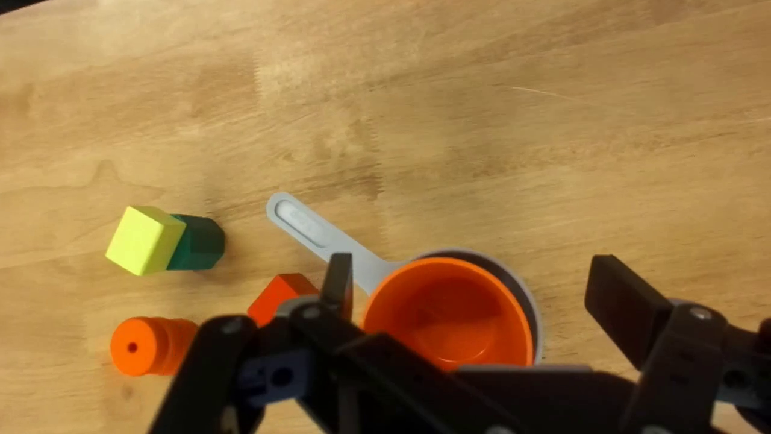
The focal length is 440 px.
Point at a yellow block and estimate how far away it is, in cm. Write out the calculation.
Position in the image: (148, 234)
Opposite edges: (130, 271), (160, 210)
Size in pixels = √((160 − 130)² + (271 − 210)²) = 68 px
Physical size ≈ 4.0 cm
Depth = focal length × physical size / size in pixels = 440 × 4.0 / 68 = 25.9 cm
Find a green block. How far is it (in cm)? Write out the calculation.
Position in the image: (199, 252)
Opposite edges: (194, 270), (199, 217)
Size in pixels = √((199 − 194)² + (270 − 217)²) = 53 px
Physical size ≈ 3.6 cm
Depth = focal length × physical size / size in pixels = 440 × 3.6 / 53 = 29.9 cm
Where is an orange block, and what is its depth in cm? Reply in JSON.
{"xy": [287, 287], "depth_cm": 27.2}
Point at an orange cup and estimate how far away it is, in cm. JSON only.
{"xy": [443, 306], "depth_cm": 27.8}
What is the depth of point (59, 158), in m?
0.361
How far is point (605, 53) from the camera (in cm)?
27.9
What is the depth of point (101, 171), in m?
0.351
